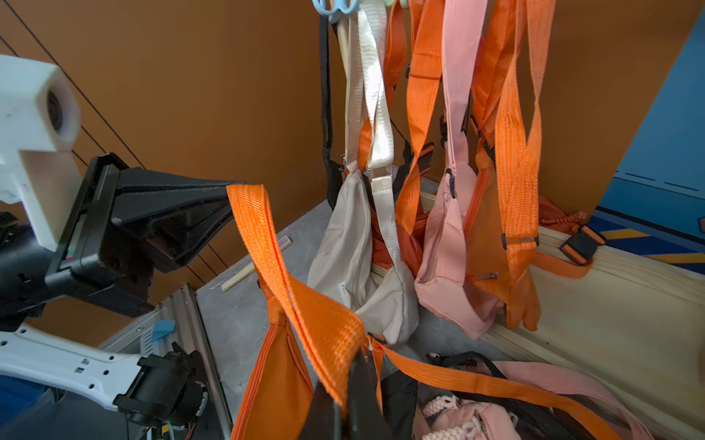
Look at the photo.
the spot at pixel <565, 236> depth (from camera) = 46.2 centimetres.
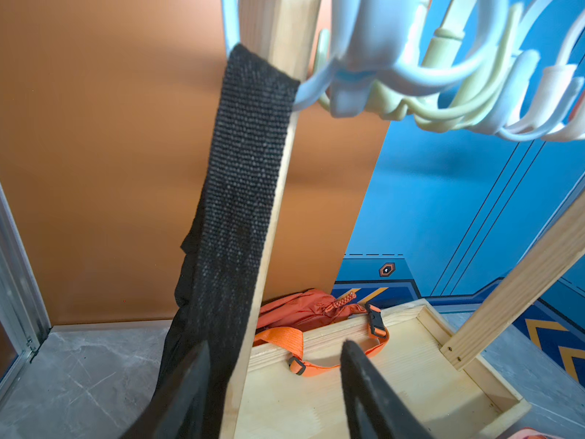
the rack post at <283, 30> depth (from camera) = 8.0 centimetres.
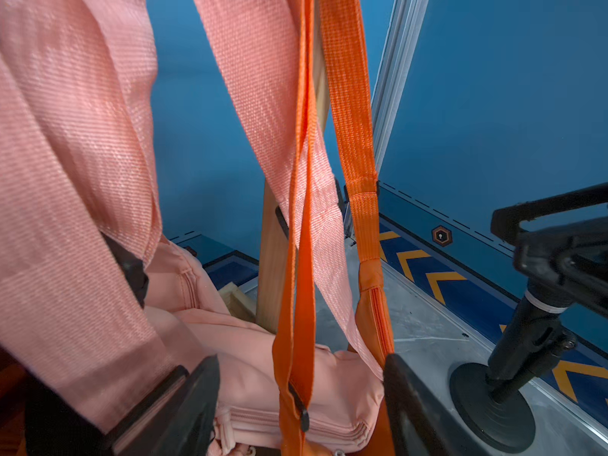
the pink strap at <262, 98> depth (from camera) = 10.3 centimetres.
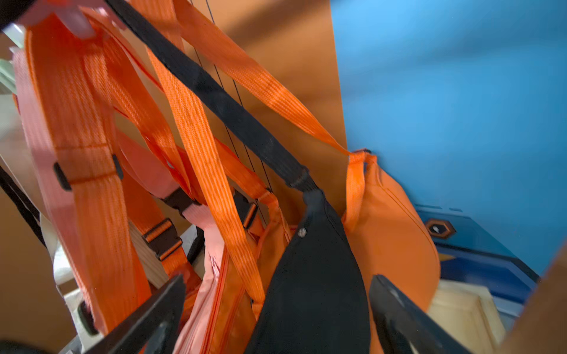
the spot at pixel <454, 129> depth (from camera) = 25.7 centimetres.
